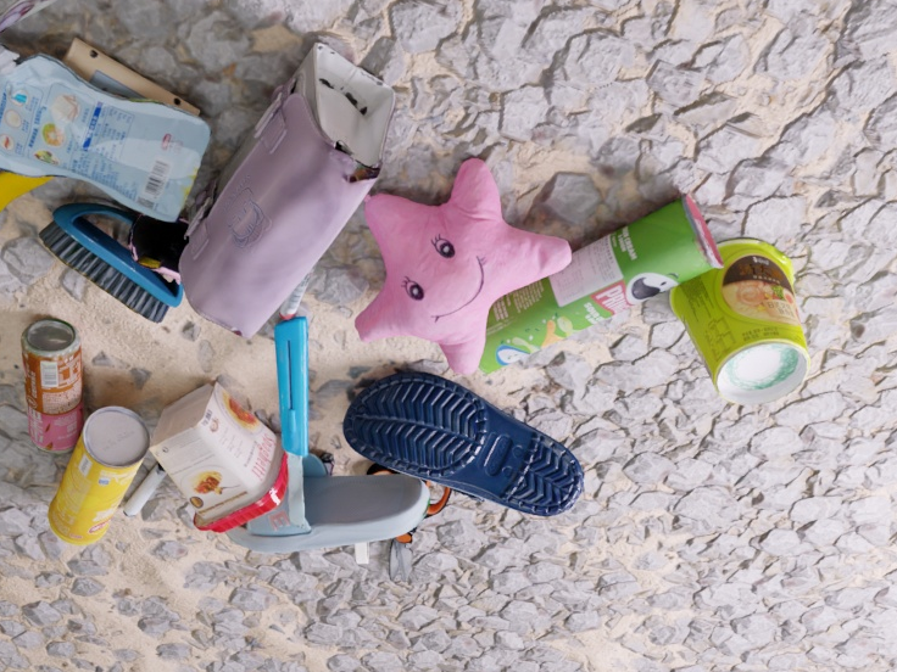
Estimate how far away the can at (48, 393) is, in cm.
113.5
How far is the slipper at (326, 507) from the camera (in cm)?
119.8
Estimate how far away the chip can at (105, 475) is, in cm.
119.4
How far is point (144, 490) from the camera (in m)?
1.264
